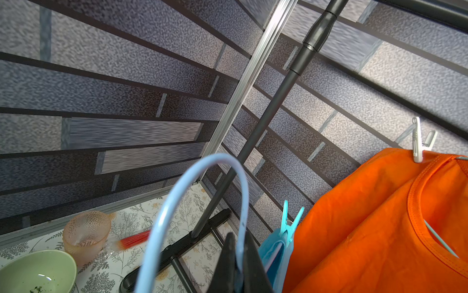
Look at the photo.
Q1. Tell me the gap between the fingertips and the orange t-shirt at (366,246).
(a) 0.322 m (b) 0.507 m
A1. a

